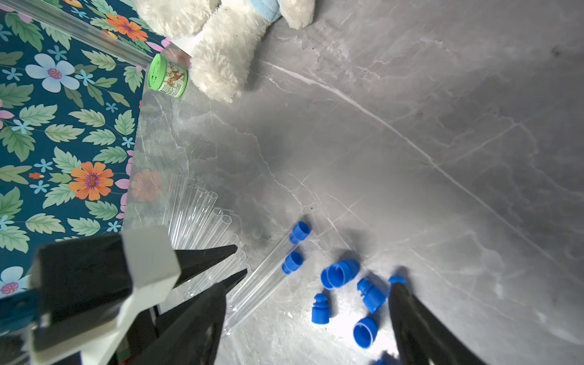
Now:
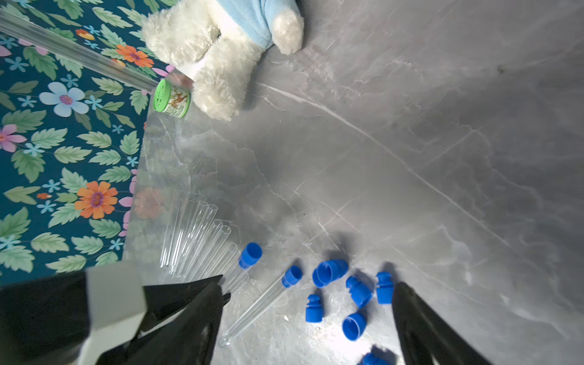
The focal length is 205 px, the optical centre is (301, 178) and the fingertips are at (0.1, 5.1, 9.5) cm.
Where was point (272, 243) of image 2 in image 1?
[275, 237]
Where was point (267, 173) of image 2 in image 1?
[271, 161]
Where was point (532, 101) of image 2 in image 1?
out of view
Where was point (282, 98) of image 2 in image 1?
[289, 78]
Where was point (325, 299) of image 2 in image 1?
[333, 299]
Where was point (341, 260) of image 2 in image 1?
[352, 260]
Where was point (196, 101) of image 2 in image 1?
[193, 79]
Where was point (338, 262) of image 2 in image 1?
[349, 263]
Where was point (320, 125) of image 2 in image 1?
[332, 110]
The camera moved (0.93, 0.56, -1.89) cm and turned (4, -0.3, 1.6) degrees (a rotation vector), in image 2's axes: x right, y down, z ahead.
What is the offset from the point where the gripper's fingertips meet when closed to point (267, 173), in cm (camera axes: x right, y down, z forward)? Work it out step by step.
Same point in image 1: (271, 161)
Lens distortion: small
Corrected for the turn = (271, 161) rotated by (-4, 0.3, -1.6) degrees = (272, 176)
Shift in x = 272 - 267 = 5 px, too small to triangulate
Depth ~ 27.4 cm
Right of the camera = (x - centre x) * depth / focal length = (267 - 301) * 27.4 / 205 = -4.5 cm
Down from the camera = (y - centre y) * depth / focal length = (173 - 178) * 27.4 / 205 = -0.7 cm
Offset = (right, down, depth) - fingertips = (-4.5, -0.7, 27.4) - (0.1, 5.1, 9.5) = (-4.6, -5.8, 17.9) cm
Between the fingers? no
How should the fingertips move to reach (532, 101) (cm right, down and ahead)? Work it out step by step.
Same point in image 1: out of view, so can't triangulate
Depth ~ 13.2 cm
Right of the camera ~ 14.9 cm
Down from the camera ~ -4.6 cm
Offset = (right, down, depth) - fingertips = (14.9, -4.6, 13.2) - (0.1, 5.1, 9.5) = (14.8, -9.7, 3.7) cm
Between the fingers? no
